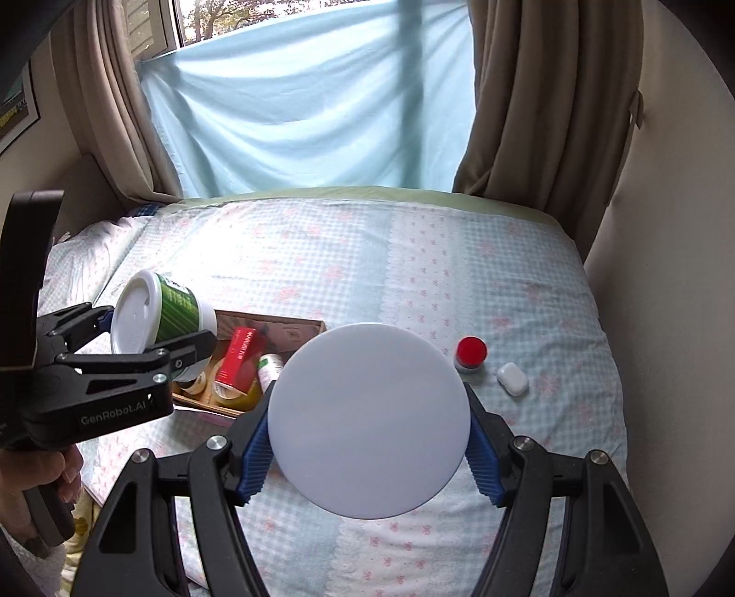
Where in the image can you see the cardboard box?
(257, 368)

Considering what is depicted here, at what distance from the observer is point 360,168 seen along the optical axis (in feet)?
3.154

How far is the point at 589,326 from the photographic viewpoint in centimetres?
48.3

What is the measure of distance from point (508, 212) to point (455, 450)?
78.8cm

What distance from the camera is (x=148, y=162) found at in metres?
0.792

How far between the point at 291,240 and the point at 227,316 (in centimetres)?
29.9

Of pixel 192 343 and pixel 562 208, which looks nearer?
pixel 192 343

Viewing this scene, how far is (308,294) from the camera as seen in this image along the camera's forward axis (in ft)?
1.898

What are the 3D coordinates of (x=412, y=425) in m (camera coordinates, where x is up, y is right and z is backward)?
(-0.034, 0.014, -0.082)

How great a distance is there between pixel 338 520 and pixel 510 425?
31.1 cm

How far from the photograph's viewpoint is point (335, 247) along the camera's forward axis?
2.139 ft

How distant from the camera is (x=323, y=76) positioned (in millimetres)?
672

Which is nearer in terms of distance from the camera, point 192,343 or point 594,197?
point 192,343

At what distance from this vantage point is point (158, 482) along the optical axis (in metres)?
0.054

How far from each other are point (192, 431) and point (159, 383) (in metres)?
0.434

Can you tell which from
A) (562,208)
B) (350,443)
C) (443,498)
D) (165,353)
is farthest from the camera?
(562,208)

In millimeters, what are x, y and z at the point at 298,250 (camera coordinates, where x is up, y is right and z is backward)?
(153, -169, -655)

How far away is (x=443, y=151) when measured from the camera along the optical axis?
33.37 inches
